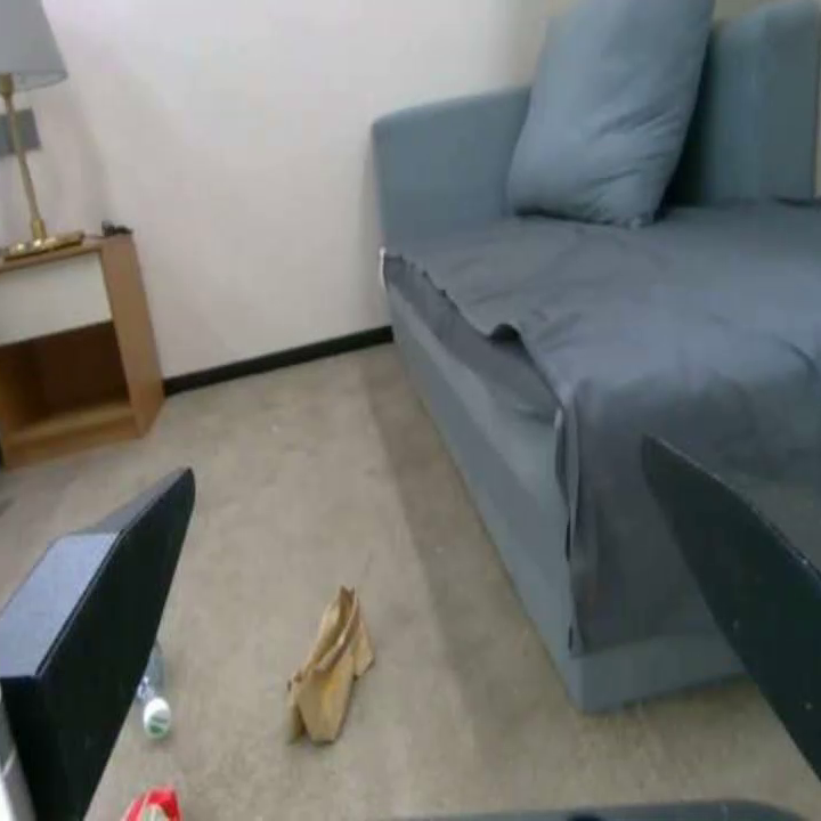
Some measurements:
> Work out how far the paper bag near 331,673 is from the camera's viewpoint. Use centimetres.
70.8
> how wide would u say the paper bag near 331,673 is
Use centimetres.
7.0
